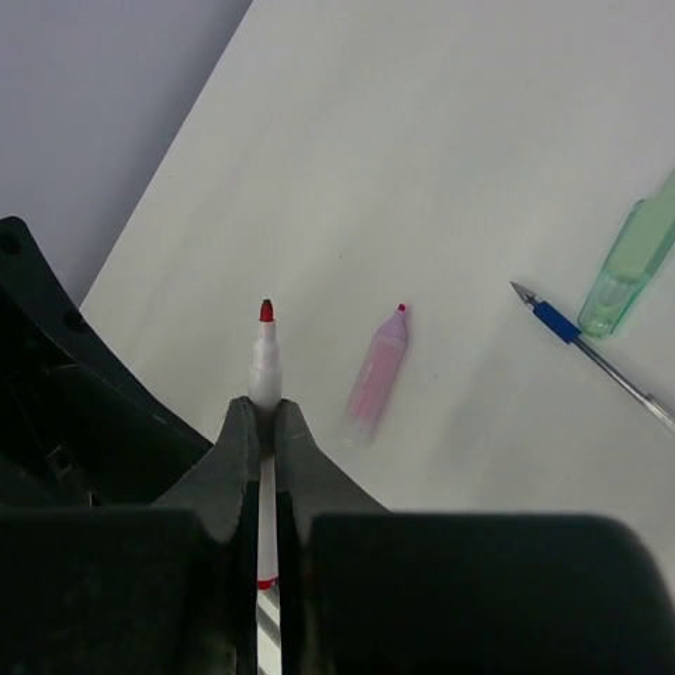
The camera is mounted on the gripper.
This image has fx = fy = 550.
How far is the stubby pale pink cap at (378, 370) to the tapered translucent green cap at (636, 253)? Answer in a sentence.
A string stretched from the stubby pale pink cap at (378, 370) to the tapered translucent green cap at (636, 253) would measure 165 mm.
